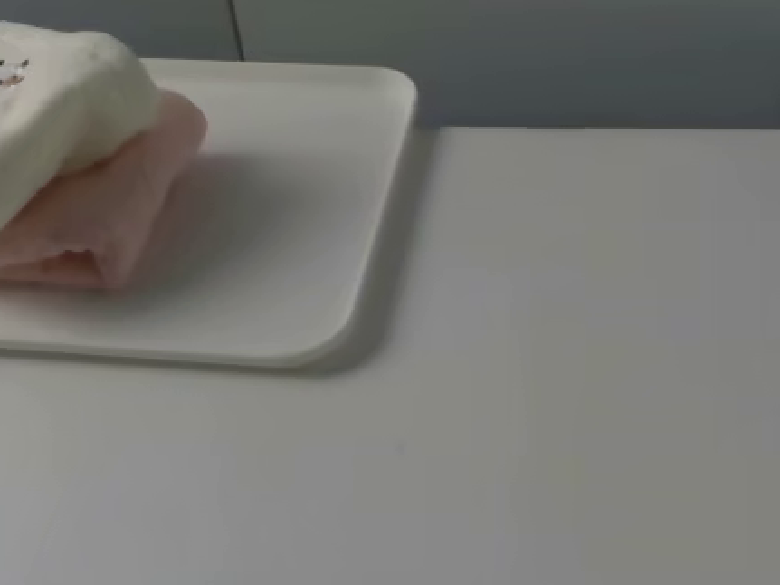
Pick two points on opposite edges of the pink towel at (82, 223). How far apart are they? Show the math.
True size ≈ 6.2 cm
Endpoints: (53, 181), (125, 284)
Size in pixels = √((125 - 53)² + (284 - 181)²) = 126 px
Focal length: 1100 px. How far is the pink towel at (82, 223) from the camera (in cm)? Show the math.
Distance = focal length × true size / size in pixels = 1100 × 6.2 / 126 = 54.1 cm
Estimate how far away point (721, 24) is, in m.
0.707
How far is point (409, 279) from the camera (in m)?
0.571
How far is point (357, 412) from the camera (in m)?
0.508
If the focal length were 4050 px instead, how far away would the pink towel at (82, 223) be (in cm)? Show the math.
Distance = focal length × true size / size in pixels = 4050 × 6.2 / 126 = 199.3 cm
